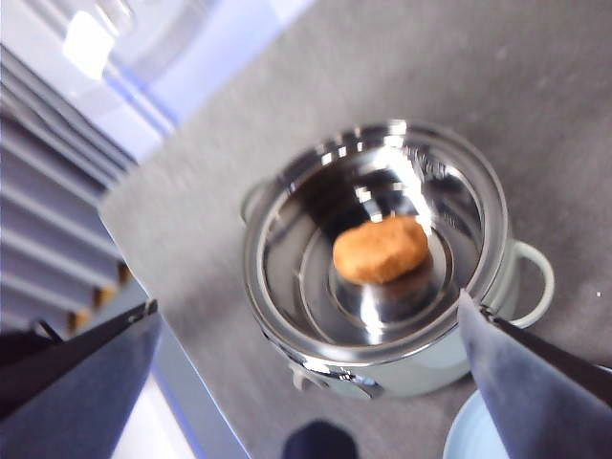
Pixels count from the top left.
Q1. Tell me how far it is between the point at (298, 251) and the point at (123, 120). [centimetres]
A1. 113.6 cm

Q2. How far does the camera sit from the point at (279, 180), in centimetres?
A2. 44.2 cm

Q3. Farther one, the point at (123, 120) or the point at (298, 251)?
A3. the point at (123, 120)

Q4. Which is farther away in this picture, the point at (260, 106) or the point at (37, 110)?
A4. the point at (37, 110)

